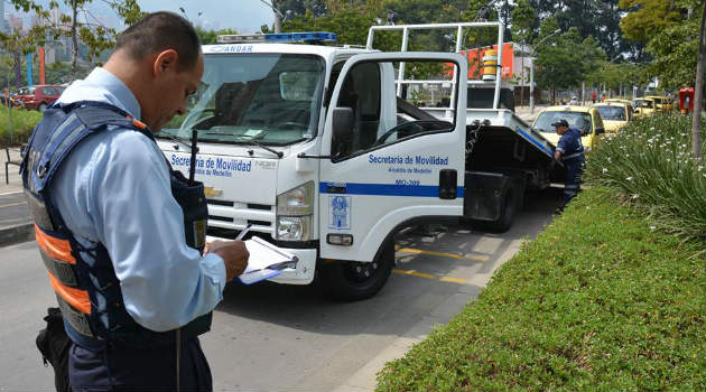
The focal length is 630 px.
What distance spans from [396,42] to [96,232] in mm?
15162

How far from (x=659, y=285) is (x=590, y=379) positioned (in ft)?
4.55

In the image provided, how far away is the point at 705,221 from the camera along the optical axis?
16.9 ft

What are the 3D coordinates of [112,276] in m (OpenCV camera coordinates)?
(-0.63, 0.21, 1.65)

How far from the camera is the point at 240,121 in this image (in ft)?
17.8

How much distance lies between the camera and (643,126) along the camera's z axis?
1103 cm

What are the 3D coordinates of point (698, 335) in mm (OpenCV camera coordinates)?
(1925, 777, 3527)

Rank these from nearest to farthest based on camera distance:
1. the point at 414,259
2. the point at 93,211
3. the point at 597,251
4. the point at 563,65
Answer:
the point at 93,211
the point at 597,251
the point at 414,259
the point at 563,65

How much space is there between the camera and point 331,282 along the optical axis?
18.4ft

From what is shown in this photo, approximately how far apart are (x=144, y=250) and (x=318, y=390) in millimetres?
2901

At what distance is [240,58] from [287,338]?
2.53m

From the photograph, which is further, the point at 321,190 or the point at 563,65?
the point at 563,65

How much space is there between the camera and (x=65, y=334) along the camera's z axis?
2.03 m

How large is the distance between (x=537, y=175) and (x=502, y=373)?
736 cm

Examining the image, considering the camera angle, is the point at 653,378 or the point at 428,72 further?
the point at 428,72

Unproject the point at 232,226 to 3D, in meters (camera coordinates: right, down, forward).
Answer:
(-0.98, 0.25, 5.17)

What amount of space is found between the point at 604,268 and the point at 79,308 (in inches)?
153

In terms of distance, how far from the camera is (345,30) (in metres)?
16.3

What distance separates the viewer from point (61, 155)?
156 centimetres

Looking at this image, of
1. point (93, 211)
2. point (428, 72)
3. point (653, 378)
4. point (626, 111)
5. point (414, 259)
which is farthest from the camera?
point (626, 111)

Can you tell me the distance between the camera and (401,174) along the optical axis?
18.3 ft

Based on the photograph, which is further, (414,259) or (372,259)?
(414,259)

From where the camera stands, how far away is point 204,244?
1920 mm
